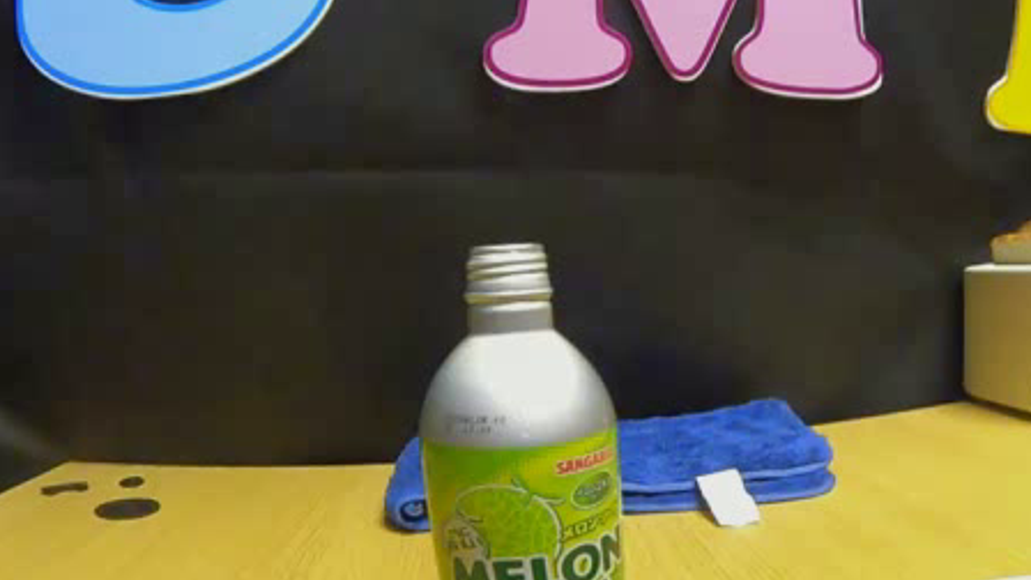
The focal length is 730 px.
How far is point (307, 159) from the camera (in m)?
0.524
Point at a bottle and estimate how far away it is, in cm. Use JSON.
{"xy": [516, 413], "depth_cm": 20.1}
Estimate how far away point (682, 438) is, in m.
0.583
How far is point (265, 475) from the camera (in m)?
0.584
